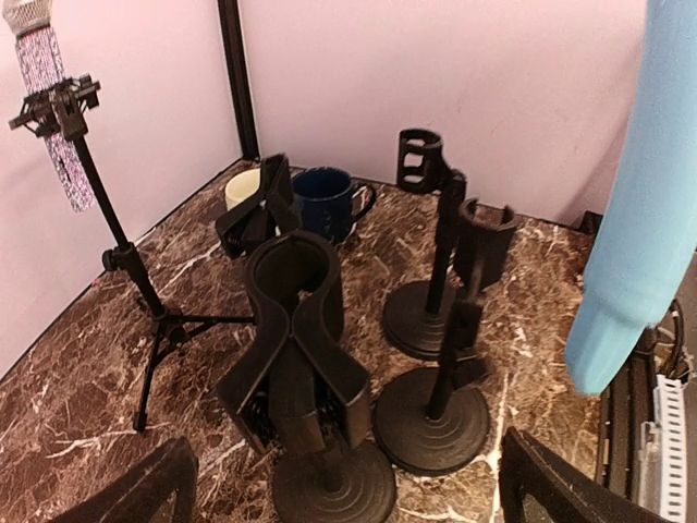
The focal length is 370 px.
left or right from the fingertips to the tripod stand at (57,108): left
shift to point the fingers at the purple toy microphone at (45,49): left: 26.2 cm / up: 16.9 cm
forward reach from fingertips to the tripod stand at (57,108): 17.3 cm
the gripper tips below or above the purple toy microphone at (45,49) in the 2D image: below
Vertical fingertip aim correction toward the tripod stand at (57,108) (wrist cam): up
